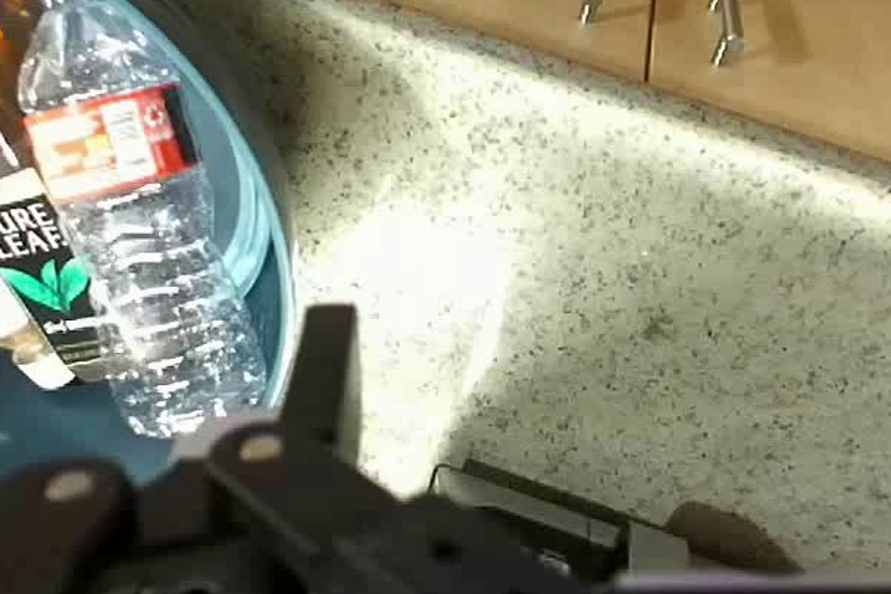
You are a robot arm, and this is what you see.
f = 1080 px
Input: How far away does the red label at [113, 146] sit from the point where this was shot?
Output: 427 millimetres.
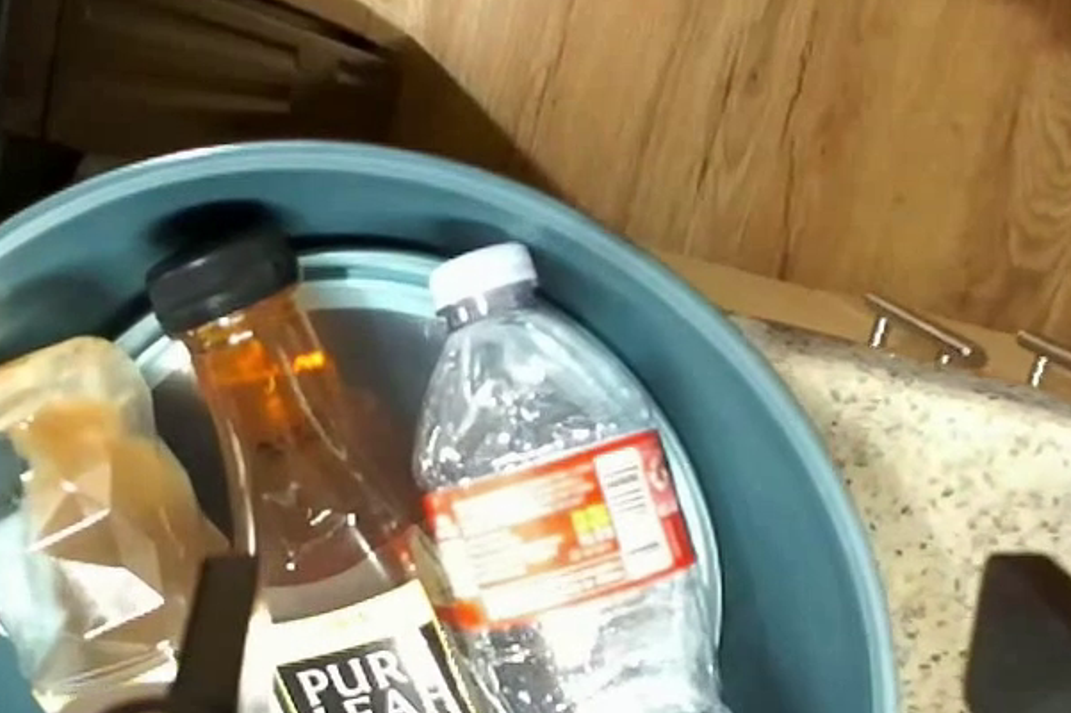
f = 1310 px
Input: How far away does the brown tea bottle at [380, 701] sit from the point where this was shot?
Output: 361 millimetres.
